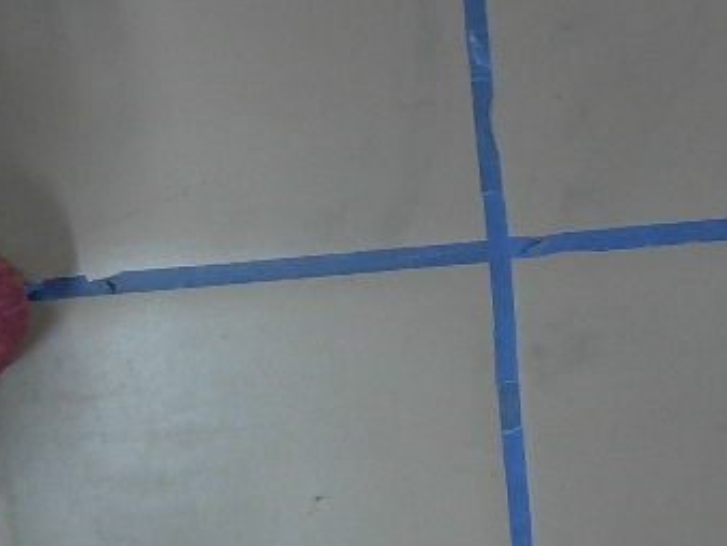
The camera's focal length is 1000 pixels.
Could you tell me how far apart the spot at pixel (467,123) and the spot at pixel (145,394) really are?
About 20 centimetres
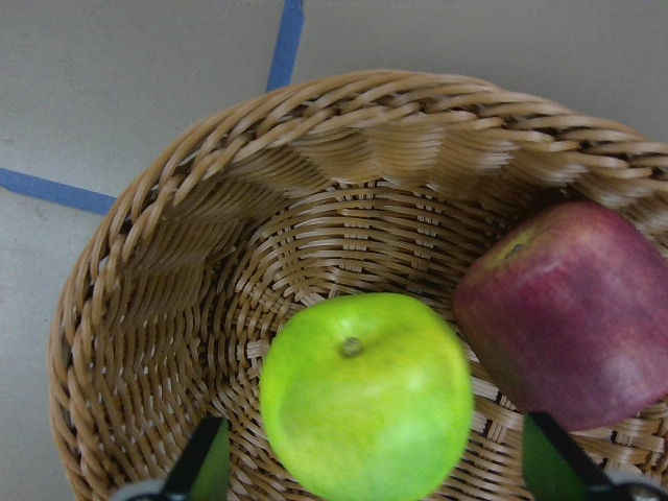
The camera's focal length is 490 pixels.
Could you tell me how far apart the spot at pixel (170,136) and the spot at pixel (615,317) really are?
About 20 centimetres
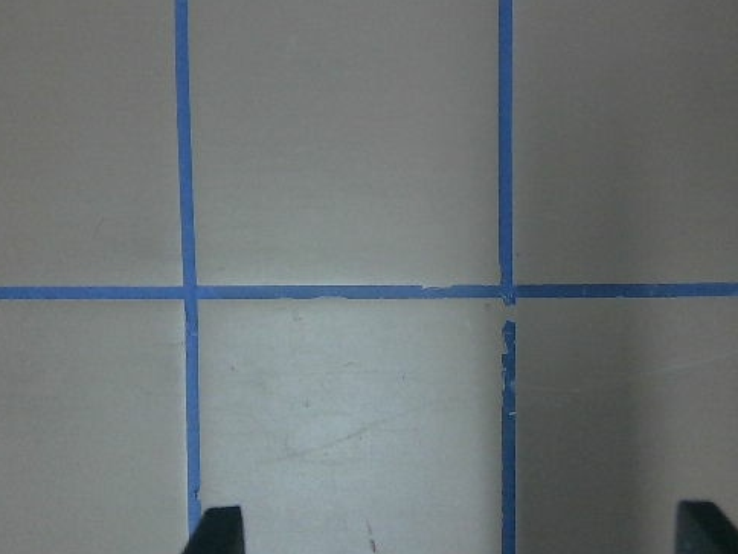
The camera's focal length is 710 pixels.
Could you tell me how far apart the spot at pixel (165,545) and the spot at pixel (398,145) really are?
About 36 centimetres
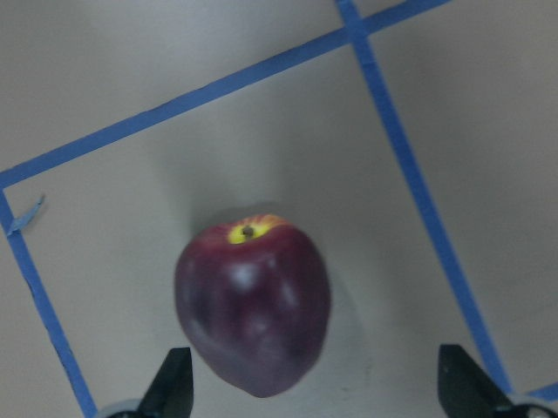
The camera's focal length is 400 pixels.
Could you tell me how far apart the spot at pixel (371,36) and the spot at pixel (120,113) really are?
About 15 centimetres
